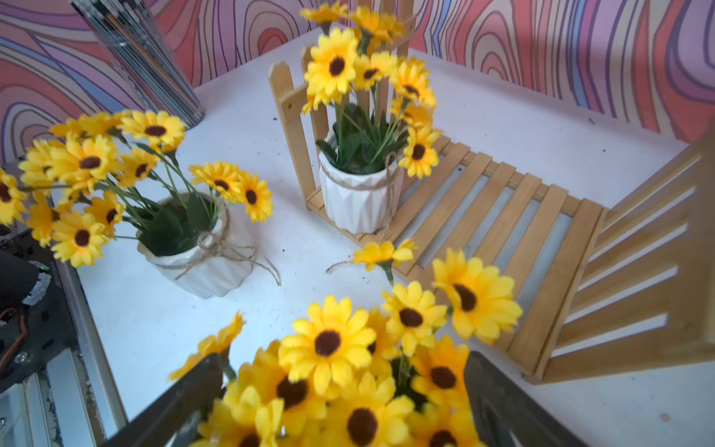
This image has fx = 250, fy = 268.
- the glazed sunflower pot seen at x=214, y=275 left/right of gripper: Left
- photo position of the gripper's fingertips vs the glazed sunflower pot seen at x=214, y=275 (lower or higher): Lower
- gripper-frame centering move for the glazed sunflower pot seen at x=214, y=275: 0.133 m to the left; 0.069 m down
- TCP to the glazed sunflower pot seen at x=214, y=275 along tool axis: 0.139 m
